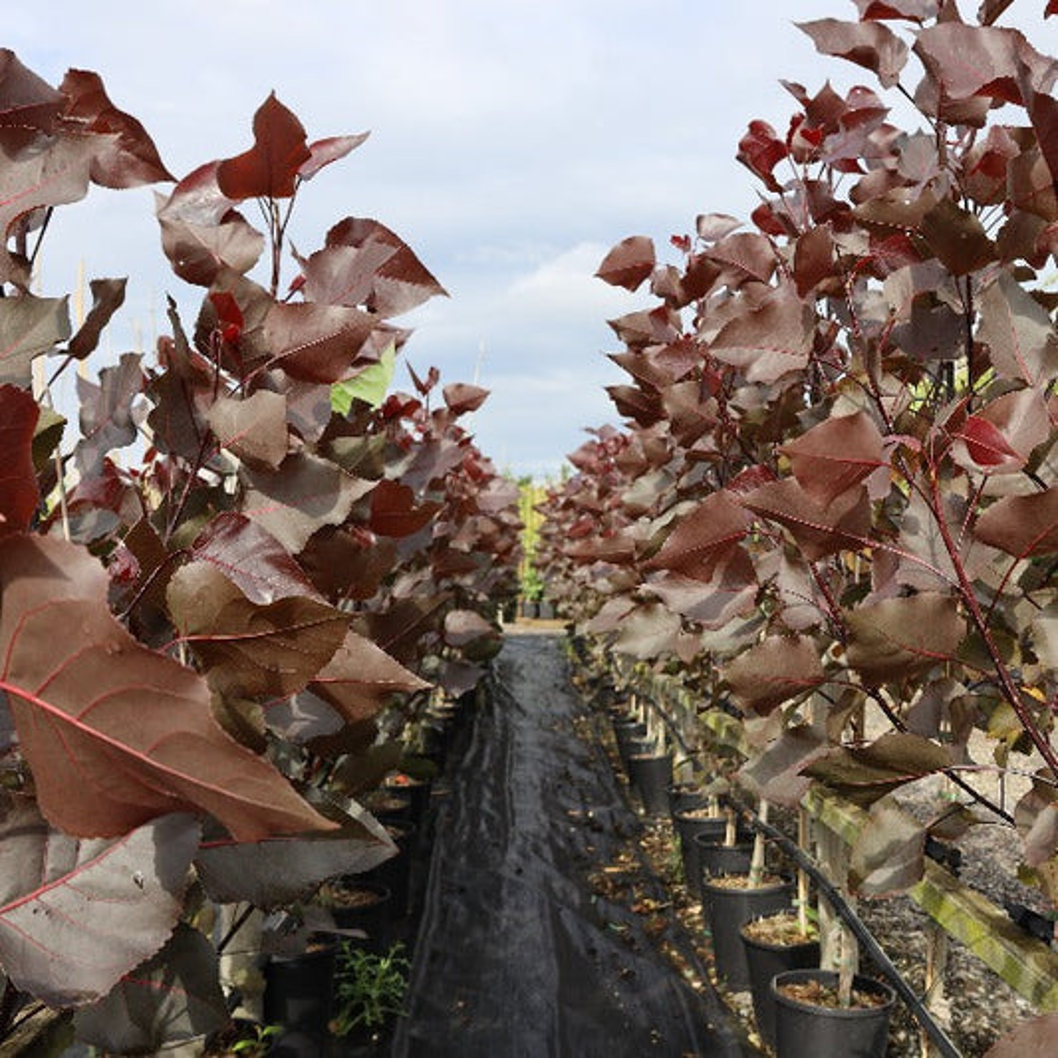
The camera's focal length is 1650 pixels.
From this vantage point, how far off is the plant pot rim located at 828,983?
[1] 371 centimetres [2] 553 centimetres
1

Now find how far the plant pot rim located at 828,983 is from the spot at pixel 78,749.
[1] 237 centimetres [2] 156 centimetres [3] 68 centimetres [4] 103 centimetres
1

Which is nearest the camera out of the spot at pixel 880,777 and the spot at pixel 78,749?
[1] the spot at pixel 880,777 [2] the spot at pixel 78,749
2

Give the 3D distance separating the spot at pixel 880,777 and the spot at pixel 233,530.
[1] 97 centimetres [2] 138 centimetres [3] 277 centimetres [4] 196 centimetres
1

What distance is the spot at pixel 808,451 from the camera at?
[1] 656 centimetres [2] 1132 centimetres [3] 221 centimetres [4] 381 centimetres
3

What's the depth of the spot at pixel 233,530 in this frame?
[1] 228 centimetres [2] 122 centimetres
1

